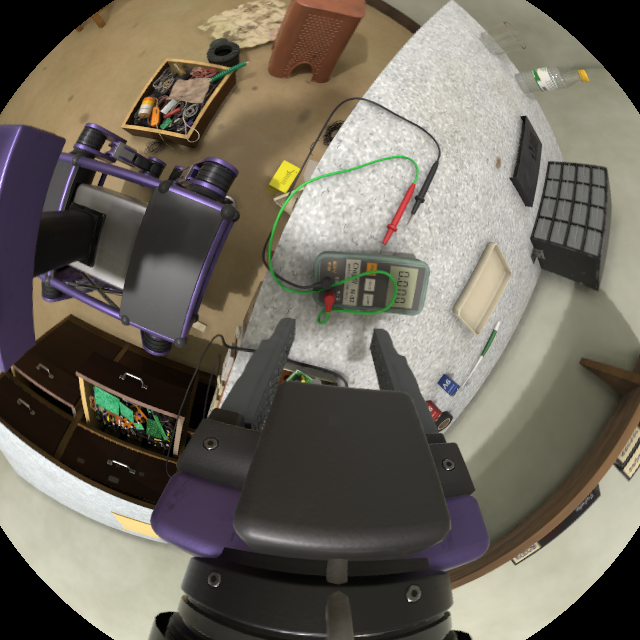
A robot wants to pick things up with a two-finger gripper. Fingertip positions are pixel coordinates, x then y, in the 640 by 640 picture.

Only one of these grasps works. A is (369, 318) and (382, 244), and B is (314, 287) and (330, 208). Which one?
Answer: A

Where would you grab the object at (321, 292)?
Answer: [[365, 318], [373, 243]]

